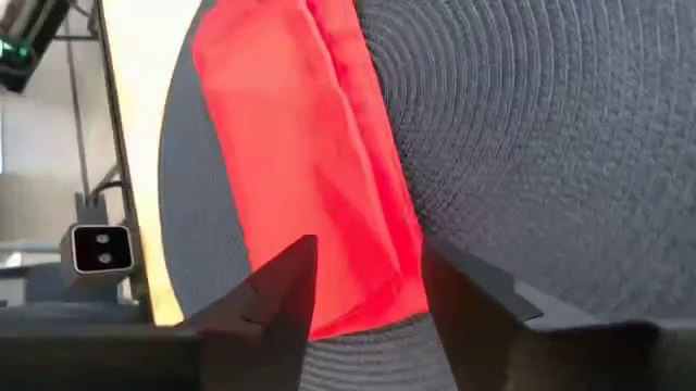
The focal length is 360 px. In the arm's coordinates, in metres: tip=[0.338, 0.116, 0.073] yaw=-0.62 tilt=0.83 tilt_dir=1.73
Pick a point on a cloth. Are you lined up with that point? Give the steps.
Cloth: pixel (284, 65)
Where the gripper would land, going straight down: (460, 258)
Offset right in the picture: about -0.092 m
Offset up in the picture: about 0.116 m
Picture right, in the arm's axes = (cos(yaw), sin(yaw)) = (cos(-0.62), sin(-0.62)) = (0.814, -0.581)
Picture up, in the arm's axes = (-sin(yaw), cos(yaw)) = (0.581, 0.814)
Move = offset right * picture right + offset up * picture up = -0.092 * (0.814, -0.581) + 0.116 * (0.581, 0.814) = (-0.007, 0.148) m
Target = tip + move = (0.338, 0.116) + (-0.007, 0.148) = (0.331, 0.264) m
Length of the move = sqrt((-0.007)^2 + 0.148^2) = 0.148 m
Lined up (within 0.02 m)? 0.148 >= 0.02, so no
